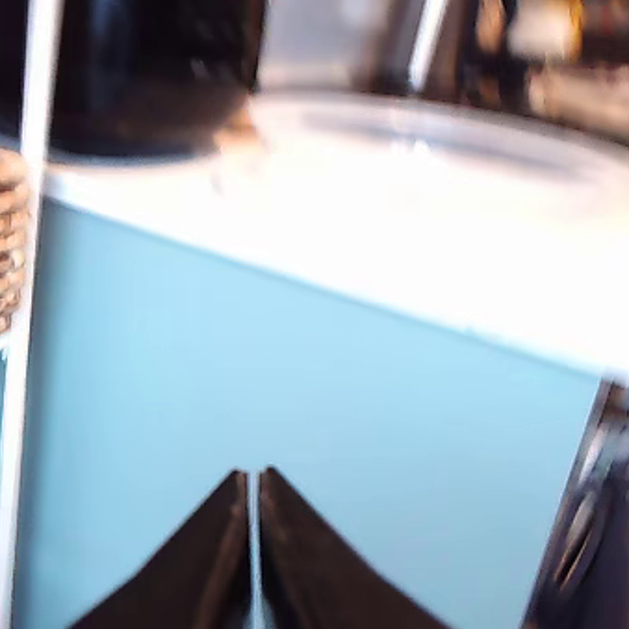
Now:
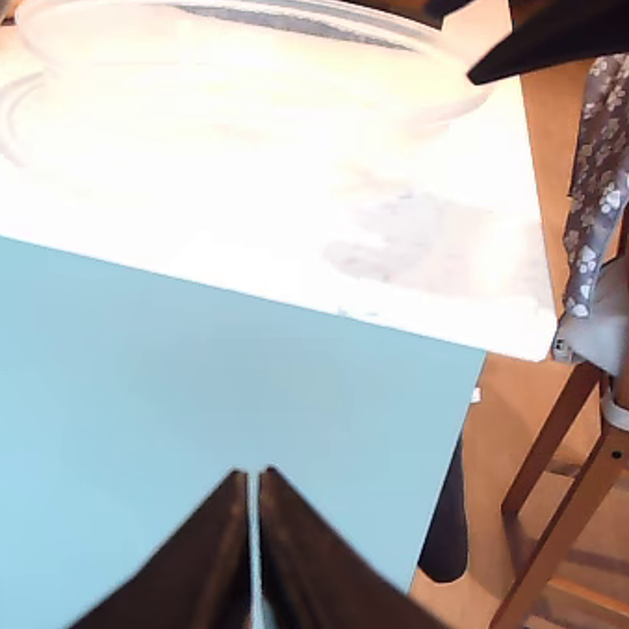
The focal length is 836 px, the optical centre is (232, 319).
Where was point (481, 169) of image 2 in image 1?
[628, 254]
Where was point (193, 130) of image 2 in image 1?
[374, 202]
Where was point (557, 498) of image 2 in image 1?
out of view
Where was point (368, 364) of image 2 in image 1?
[493, 377]
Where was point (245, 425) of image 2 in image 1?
[384, 430]
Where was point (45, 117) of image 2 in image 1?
[258, 182]
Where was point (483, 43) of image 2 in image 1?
out of view
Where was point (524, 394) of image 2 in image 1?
out of view
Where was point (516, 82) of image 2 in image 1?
out of view
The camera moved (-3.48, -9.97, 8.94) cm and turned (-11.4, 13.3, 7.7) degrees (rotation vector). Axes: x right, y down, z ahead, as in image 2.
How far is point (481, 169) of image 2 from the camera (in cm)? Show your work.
In image 1: (628, 254)
Lens distortion: small
With the camera's turn undone = (628, 254) rotated by (11.4, -13.3, -7.7) degrees = (399, 55)
Shift in y = 55 − 169 = -114 px
Pixels from centre = 55 − 319 = -264 px
Depth = (focal length × move down − pixels from centre × move ahead) ÷ shift = (836 × (-9.97) − (-264) × 8.94) ÷ (-114) = (-8334.92 − (-2360.16)) ÷ (-114) = -5974.76 ÷ (-114) = 52.4 cm
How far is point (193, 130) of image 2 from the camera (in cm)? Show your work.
In image 1: (374, 202)
Lens distortion: small
With the camera's turn undone = (374, 202) rotated by (11.4, -13.3, -7.7) degrees = (151, 21)
Shift in y = 21 − 130 = -109 px
Pixels from centre = 21 − 319 = -298 px
Depth = (focal length × move down − pixels from centre × move ahead) ÷ shift = (836 × (-9.97) − (-298) × 8.94) ÷ (-109) = (-8334.92 − (-2664.12)) ÷ (-109) = -5670.8 ÷ (-109) = 52.0 cm
